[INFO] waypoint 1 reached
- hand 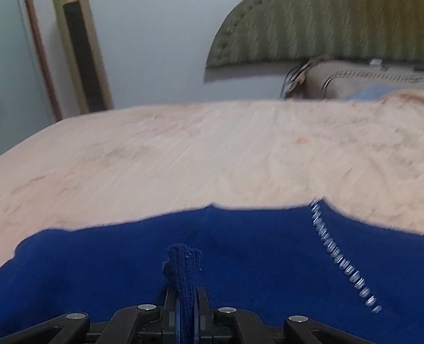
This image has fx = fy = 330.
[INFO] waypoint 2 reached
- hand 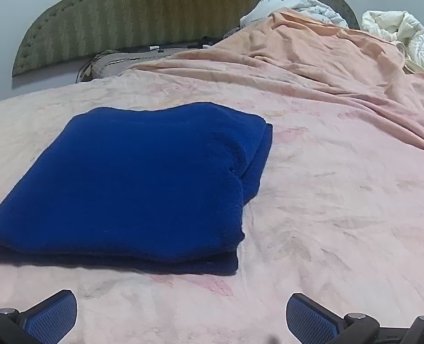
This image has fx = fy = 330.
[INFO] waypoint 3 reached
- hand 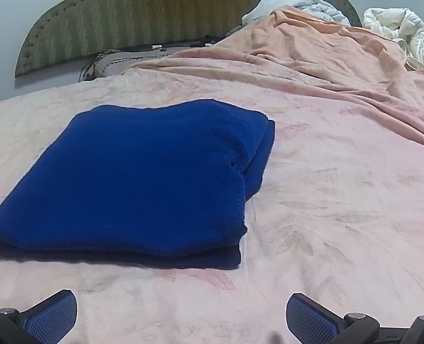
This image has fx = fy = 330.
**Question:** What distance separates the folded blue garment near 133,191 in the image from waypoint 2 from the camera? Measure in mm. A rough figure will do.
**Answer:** It's about 248 millimeters away.

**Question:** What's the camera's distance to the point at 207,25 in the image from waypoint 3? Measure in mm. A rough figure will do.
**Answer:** Roughly 1612 millimeters.

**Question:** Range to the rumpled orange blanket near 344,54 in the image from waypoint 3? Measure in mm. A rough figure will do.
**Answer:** The depth is 668 millimeters.

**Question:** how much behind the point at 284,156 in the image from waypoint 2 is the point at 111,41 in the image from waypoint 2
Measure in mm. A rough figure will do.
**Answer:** Close to 1105 millimeters.

